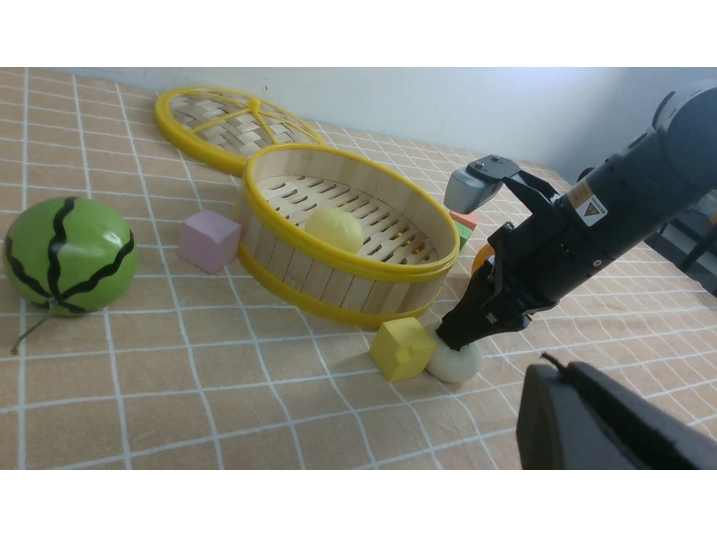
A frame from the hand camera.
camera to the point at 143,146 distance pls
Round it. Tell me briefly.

Around 54 centimeters.

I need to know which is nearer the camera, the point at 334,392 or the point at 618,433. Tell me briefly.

The point at 618,433, it seems.

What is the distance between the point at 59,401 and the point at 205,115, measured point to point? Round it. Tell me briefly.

Just about 41 centimeters.

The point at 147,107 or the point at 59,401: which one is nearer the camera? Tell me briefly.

Closer: the point at 59,401

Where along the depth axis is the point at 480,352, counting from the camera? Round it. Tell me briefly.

Approximately 42 centimeters.

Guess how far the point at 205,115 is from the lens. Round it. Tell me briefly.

60 centimeters or so.

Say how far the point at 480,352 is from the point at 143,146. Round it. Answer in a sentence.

That's roughly 41 centimeters.

